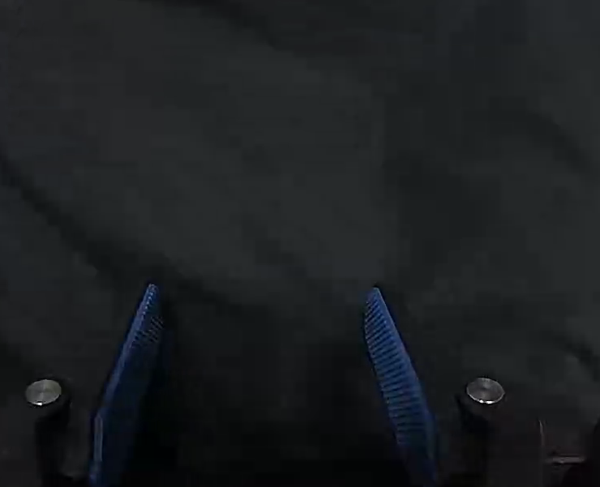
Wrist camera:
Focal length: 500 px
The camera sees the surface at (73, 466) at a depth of 65 mm.
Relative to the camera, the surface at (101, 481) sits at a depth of 65 mm.
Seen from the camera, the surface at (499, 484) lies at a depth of 61 mm.
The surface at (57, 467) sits 63 mm from the camera.
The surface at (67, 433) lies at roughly 70 mm from the camera.
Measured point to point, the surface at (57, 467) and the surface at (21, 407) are 13 mm apart.
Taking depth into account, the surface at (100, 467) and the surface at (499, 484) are 58 mm apart.
